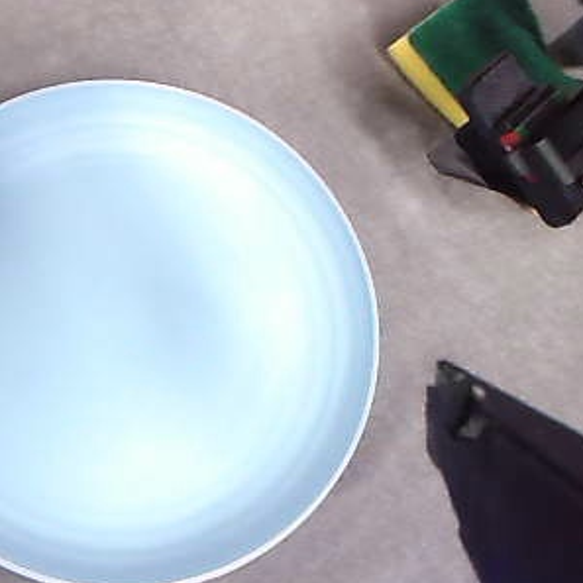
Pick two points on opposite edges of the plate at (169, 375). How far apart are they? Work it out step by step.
Real span: about 20.4 cm
Opposite edges: (20, 97), (219, 576)
Span in the image = sqrt((219 - 20)^2 + (576 - 97)^2) = 519 px
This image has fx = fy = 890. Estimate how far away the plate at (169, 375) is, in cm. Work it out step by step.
Depth = focal length * real span / span in the image = 890 * 20.4 / 519 = 35.0 cm
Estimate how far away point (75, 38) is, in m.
0.420
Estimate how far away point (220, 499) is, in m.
0.342
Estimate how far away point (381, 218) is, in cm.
40.5
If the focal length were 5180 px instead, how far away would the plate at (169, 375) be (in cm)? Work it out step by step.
Depth = focal length * real span / span in the image = 5180 * 20.4 / 519 = 203.6 cm
